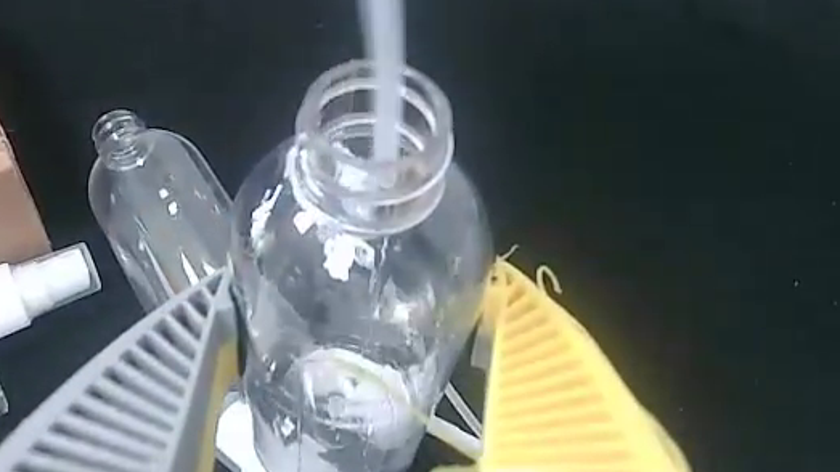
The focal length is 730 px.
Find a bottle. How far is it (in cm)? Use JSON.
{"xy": [360, 254], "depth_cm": 9.8}
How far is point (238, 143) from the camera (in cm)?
30.9
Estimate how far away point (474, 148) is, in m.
0.313
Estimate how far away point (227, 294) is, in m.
0.120
